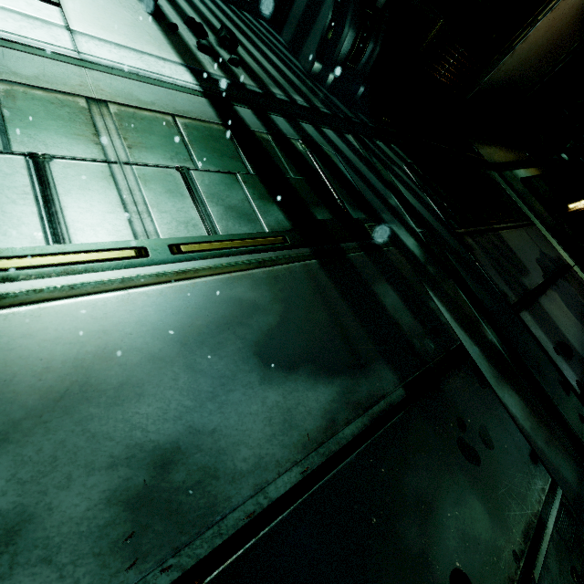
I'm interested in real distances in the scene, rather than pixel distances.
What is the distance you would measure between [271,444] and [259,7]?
326 cm

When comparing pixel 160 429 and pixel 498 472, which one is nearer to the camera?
pixel 160 429

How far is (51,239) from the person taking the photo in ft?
2.60

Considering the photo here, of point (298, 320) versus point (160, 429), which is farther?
point (298, 320)

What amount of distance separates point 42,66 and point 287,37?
223 cm

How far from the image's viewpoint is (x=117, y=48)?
1354 mm

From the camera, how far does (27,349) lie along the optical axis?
64 centimetres

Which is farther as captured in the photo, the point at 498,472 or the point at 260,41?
the point at 260,41

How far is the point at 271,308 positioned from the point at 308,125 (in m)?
1.53

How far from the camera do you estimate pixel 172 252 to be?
3.12ft

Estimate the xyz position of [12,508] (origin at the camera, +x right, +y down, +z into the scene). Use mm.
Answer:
(-500, 387, 522)

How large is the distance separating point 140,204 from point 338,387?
92 cm

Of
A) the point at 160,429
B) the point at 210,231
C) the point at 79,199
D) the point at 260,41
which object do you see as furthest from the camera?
the point at 260,41

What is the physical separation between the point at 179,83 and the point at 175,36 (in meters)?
0.50

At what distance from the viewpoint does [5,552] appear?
0.50 m

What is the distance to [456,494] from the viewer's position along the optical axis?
40.5 inches

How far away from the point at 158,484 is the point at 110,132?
1170 millimetres

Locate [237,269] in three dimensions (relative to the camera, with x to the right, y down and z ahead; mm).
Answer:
(-194, -80, 1045)

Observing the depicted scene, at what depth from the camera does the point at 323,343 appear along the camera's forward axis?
3.51ft

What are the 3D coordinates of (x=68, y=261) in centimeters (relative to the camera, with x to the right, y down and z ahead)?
(-59, -8, 78)

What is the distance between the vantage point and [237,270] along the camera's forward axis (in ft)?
3.42

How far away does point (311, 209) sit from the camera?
58.6 inches

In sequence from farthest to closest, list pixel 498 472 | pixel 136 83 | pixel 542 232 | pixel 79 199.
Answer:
1. pixel 542 232
2. pixel 136 83
3. pixel 498 472
4. pixel 79 199
